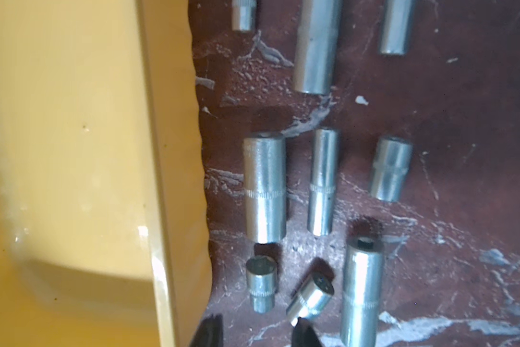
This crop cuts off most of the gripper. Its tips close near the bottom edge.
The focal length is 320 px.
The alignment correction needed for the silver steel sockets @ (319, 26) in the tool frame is 0.03 meters to the right and 0.07 meters up.
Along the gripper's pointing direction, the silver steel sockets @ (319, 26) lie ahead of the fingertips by 0.07 meters.
